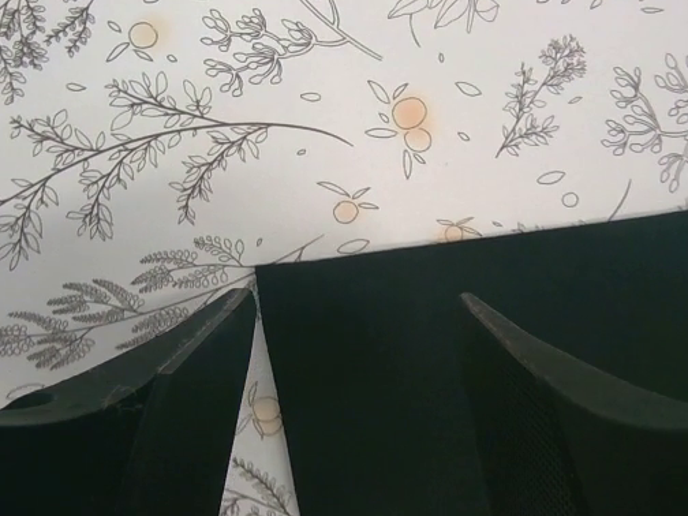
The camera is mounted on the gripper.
What's the depth to the surface at column 650, row 292? No need to be exact. Approx. 20 cm.
The surface at column 554, row 172 is less than 10 cm from camera, true? (yes/no) No.
i need the depth for the surface at column 311, row 30
No need to be exact. Approx. 18 cm.
